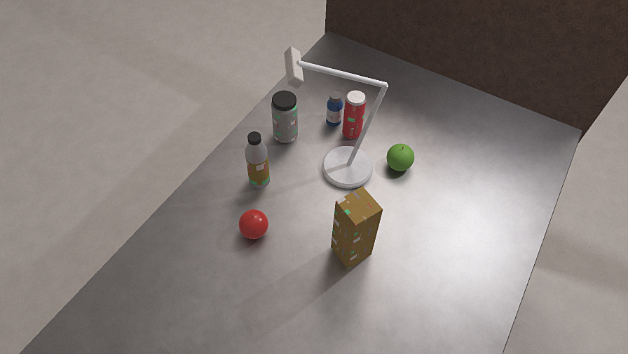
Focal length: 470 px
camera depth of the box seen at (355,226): 90.1 cm.
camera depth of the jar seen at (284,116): 117.6 cm.
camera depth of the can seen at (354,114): 119.8 cm.
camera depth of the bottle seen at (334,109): 125.0 cm.
